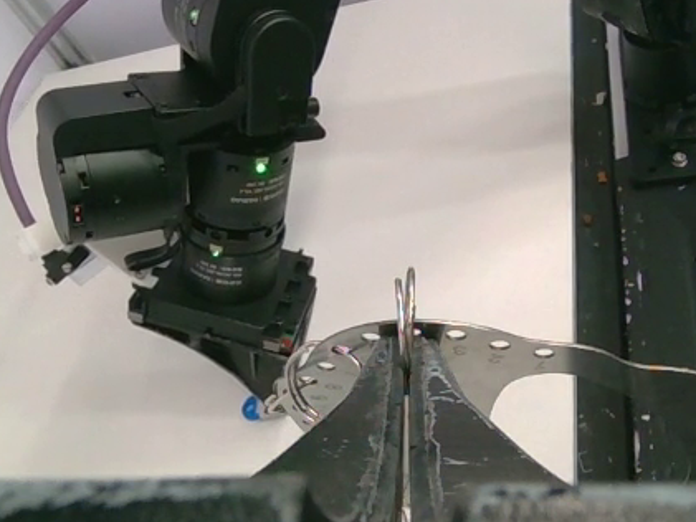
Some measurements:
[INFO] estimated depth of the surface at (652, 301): 45 cm
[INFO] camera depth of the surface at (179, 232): 41 cm
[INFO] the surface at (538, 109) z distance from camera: 60 cm
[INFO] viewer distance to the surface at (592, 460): 41 cm
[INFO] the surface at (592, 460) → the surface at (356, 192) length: 31 cm
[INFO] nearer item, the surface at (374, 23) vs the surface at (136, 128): the surface at (136, 128)
